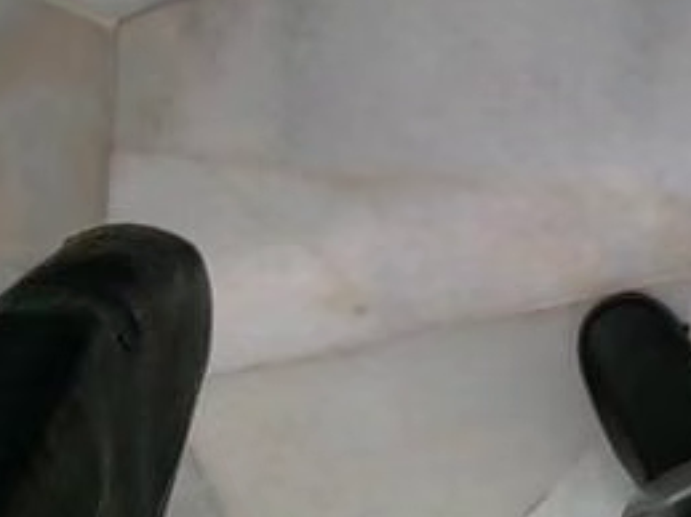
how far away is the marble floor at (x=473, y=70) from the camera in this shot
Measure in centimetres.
Around 64.0 cm.
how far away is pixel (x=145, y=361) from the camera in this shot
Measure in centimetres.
That's 8.6 cm.
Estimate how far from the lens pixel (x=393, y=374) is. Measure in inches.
About 26.3 in.
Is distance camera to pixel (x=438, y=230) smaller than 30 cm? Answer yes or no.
No.
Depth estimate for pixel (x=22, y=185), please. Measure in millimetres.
Pixel (x=22, y=185) sits about 707 mm away.
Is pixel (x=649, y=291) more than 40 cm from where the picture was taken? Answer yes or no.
Yes.
